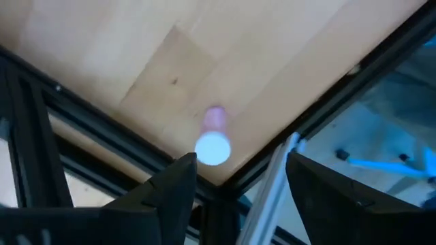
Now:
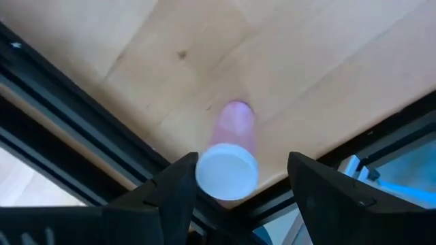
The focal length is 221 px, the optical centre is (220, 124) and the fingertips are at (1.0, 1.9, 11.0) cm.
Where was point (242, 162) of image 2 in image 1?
[222, 145]
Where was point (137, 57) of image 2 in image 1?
[144, 86]
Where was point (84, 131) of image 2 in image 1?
[111, 142]
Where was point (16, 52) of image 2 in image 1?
[59, 93]
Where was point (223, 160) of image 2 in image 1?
[210, 145]
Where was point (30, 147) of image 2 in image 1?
[76, 163]
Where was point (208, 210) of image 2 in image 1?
[205, 187]
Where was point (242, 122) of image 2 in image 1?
[219, 120]
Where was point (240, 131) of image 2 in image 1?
[219, 126]
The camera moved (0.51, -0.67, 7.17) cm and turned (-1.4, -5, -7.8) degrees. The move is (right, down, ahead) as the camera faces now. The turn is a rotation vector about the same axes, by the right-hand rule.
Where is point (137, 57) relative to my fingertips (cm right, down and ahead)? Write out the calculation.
Same point in image 1: (144, 86)
Lens distortion: small
With the camera's turn undone = (144, 86) rotated by (1.4, 5, 7.8) degrees = (171, 73)
Disparity in x = 171 - 137 = 34 px
Pixels from centre = 171 - 220 = -49 px
Depth = (focal length · move right - pixels from centre · move ahead) / disparity = (221 · 0.51 - (-49) · 7.17) / 34 = (112.71 - (-351.33)) / 34 = 464.04 / 34 = 13.6 cm
Right of the camera = (x - centre x) · depth / focal length = (137 - 220) · 13.6 / 221 = -5.1 cm
Down from the camera = (y - centre y) · depth / focal length = (57 - 124) · 13.6 / 221 = -4.1 cm
From the fingertips = (right, down, depth) - fingertips = (-5.1, -4.1, 13.6) - (1.0, 1.9, 11.0) = (-6.1, -6.0, 2.6) cm
Between the fingers? no
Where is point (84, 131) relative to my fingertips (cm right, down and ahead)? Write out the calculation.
Same point in image 1: (111, 142)
Lens distortion: small
With the camera's turn undone = (111, 142) rotated by (1.4, 5, 7.8) degrees = (133, 123)
Disparity in x = 133 - 84 = 49 px
Pixels from centre = 133 - 220 = -87 px
Depth = (focal length · move right - pixels from centre · move ahead) / disparity = (221 · 0.51 - (-87) · 7.17) / 49 = (112.71 - (-623.79)) / 49 = 736.5 / 49 = 15.0 cm
Right of the camera = (x - centre x) · depth / focal length = (84 - 220) · 15.0 / 221 = -9.2 cm
Down from the camera = (y - centre y) · depth / focal length = (131 - 124) · 15.0 / 221 = 0.5 cm
From the fingertips = (right, down, depth) - fingertips = (-9.2, 0.5, 15.0) - (1.0, 1.9, 11.0) = (-10.2, -1.4, 4.0) cm
Between the fingers? no
